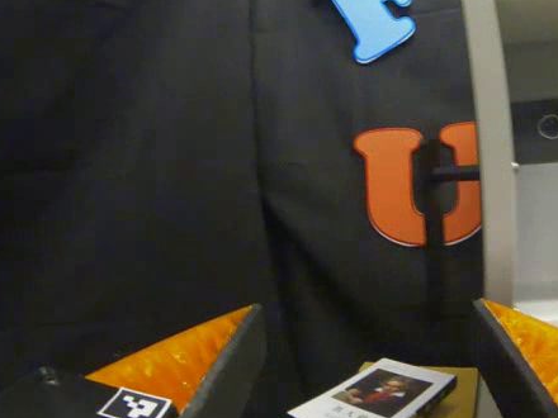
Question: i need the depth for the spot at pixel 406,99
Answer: Measured from the camera, the spot at pixel 406,99 is 0.869 meters away.

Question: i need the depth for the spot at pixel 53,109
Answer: Measured from the camera, the spot at pixel 53,109 is 0.590 meters away.

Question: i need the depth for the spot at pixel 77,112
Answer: Measured from the camera, the spot at pixel 77,112 is 0.624 meters away.

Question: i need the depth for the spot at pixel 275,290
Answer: Measured from the camera, the spot at pixel 275,290 is 1.041 meters away.

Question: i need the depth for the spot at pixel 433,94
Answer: Measured from the camera, the spot at pixel 433,94 is 0.840 meters away.

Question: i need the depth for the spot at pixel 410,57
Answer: Measured from the camera, the spot at pixel 410,57 is 0.844 meters away.

